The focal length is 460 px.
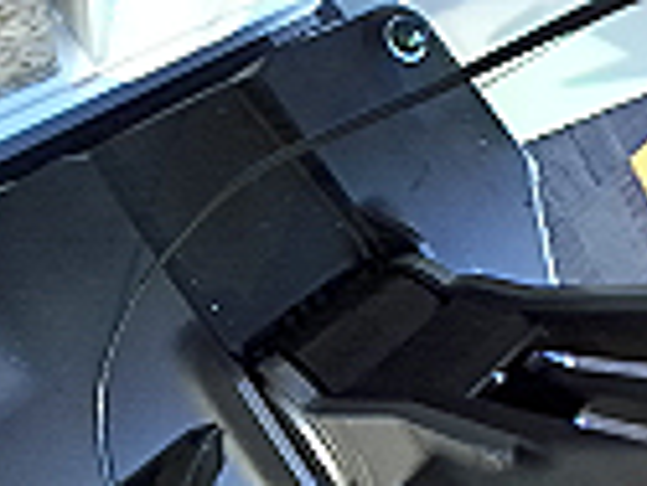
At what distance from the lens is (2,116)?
53.5 centimetres

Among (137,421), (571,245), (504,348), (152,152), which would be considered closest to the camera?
(504,348)

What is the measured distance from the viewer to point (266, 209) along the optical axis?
0.48 meters

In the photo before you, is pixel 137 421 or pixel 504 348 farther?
pixel 137 421

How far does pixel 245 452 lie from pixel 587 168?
1.00m

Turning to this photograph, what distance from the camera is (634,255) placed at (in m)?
1.10

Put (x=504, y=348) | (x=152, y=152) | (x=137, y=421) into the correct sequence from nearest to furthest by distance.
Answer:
(x=504, y=348) < (x=137, y=421) < (x=152, y=152)

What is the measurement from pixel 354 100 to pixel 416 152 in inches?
3.50

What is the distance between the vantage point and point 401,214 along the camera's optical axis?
1.646 feet

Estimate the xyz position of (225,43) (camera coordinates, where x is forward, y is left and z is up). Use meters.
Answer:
(0.741, 0.158, 0.319)

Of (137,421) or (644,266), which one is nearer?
(137,421)

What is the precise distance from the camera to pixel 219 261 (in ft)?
1.47

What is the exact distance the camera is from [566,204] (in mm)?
1029

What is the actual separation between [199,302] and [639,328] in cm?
32.9

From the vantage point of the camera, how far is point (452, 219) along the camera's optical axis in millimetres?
523

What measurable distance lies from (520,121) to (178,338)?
609 mm

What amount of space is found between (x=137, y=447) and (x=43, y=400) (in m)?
0.08

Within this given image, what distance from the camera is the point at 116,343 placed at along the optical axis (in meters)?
0.37

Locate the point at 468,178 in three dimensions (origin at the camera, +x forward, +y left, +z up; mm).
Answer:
(545, -162, 73)

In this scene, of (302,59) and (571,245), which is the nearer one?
(302,59)

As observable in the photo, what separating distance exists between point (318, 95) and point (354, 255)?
176 millimetres

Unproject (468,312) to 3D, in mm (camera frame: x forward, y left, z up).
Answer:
(332, -100, -49)

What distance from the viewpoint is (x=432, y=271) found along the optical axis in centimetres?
40.4
